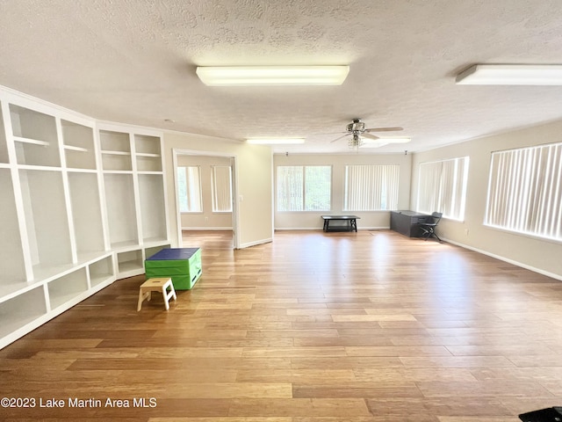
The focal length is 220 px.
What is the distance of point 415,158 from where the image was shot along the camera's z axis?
6.91 metres

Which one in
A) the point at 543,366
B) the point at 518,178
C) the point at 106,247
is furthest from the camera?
the point at 518,178

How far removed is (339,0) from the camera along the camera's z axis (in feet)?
3.75

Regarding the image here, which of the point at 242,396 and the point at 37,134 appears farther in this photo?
the point at 37,134

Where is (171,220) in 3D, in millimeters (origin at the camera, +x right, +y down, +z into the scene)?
(-2065, 174, 4090)

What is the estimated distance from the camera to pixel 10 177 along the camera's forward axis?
2156 millimetres

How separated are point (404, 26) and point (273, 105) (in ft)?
5.20

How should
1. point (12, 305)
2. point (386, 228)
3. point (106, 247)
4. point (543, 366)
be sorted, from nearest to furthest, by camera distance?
point (543, 366) < point (12, 305) < point (106, 247) < point (386, 228)

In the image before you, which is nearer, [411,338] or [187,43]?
[187,43]

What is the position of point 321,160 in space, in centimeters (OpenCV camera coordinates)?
(134, -166, 711)

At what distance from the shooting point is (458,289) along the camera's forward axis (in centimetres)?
307

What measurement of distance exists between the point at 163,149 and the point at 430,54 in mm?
3964

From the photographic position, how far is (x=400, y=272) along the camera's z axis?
3713 millimetres

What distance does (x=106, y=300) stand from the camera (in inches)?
114

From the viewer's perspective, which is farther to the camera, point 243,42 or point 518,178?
point 518,178

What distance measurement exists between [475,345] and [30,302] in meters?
4.60

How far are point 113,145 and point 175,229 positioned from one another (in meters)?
1.73

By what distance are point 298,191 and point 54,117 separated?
5.72 m

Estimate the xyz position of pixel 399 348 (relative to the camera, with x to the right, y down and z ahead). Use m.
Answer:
(1.08, 1.26, 1.98)

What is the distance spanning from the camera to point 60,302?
263 centimetres

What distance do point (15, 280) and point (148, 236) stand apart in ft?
6.15

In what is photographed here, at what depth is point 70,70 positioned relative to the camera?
1784mm

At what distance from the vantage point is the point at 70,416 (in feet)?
4.70
